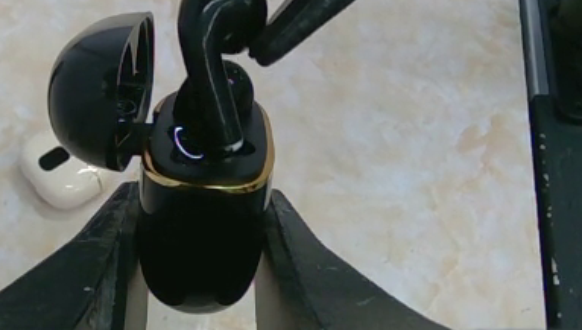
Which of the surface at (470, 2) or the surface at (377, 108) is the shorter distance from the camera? the surface at (377, 108)
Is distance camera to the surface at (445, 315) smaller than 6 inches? no
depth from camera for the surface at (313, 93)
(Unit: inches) Its depth is about 18.4 inches.
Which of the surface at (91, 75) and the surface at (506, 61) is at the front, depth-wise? Going with the surface at (91, 75).
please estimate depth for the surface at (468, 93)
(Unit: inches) Its depth is about 19.6 inches.
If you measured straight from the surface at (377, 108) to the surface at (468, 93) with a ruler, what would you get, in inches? Just about 2.9 inches.
